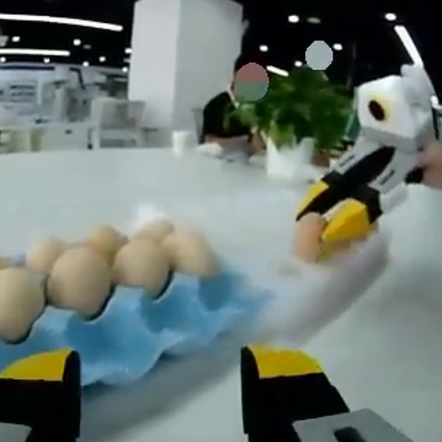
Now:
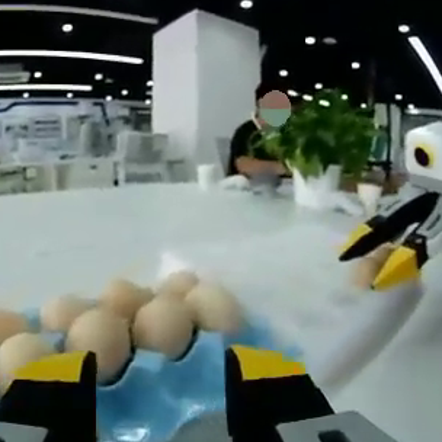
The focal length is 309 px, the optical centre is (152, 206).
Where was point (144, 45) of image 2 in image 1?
[125, 13]
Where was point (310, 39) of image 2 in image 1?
[293, 18]
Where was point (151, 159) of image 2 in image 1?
[126, 125]
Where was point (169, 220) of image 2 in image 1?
[143, 181]
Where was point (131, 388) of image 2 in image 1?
[112, 323]
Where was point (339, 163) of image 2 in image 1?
[313, 136]
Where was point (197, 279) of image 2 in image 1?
[172, 228]
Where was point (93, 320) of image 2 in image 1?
[75, 259]
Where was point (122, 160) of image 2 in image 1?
[97, 126]
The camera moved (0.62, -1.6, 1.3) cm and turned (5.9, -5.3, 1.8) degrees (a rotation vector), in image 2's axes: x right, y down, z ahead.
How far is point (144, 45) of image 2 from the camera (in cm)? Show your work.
Same point in image 1: (125, 13)
Lens distortion: too large to triangulate
Depth by eye ~ 475.3 cm
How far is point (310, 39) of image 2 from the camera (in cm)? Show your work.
Same point in image 1: (293, 18)
Lens distortion: too large to triangulate
Depth by eye ~ 368.1 cm
